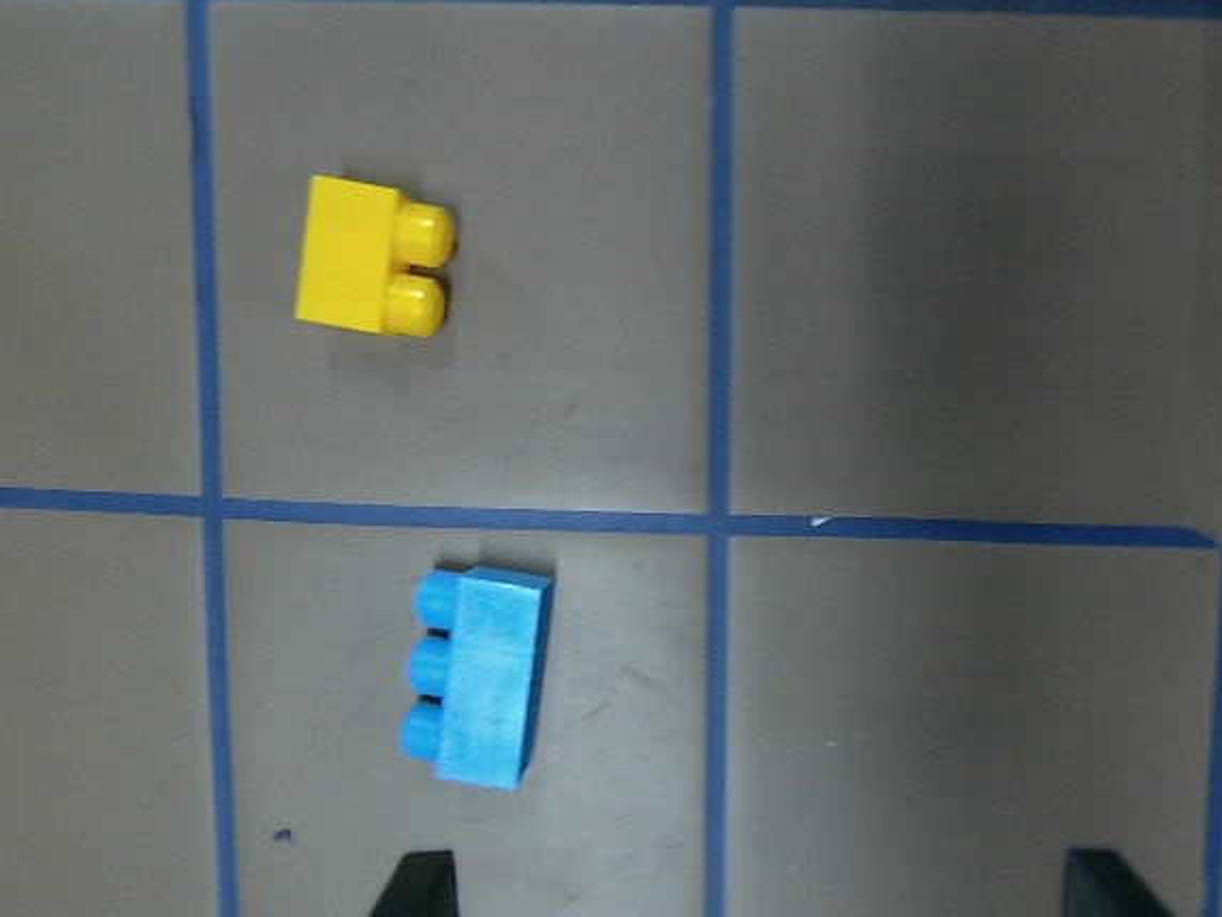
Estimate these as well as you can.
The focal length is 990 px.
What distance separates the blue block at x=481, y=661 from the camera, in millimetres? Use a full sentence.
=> In camera coordinates, the blue block at x=481, y=661 has a depth of 446mm.
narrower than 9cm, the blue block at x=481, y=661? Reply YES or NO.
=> YES
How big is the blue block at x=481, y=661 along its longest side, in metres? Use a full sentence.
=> End to end, the blue block at x=481, y=661 spans about 0.098m.
